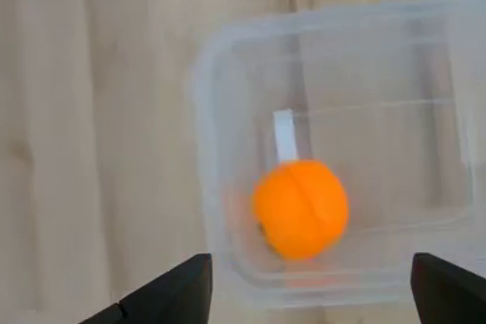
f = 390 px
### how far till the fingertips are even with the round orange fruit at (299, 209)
about 8.7 cm

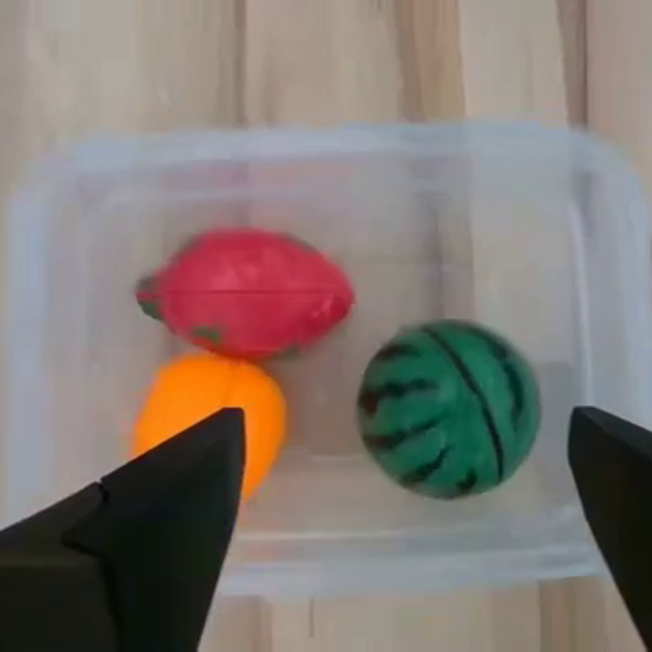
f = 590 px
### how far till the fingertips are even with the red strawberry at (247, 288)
about 8.8 cm

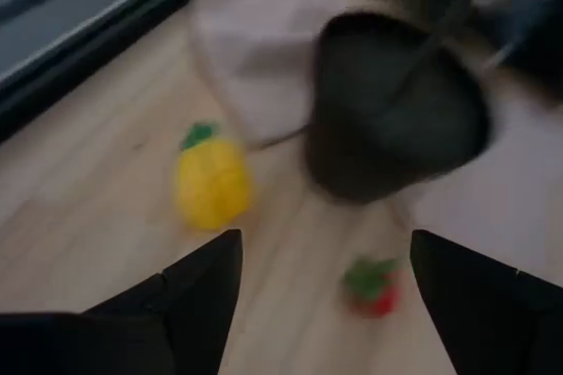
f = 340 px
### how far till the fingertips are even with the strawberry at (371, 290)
about 7.8 cm

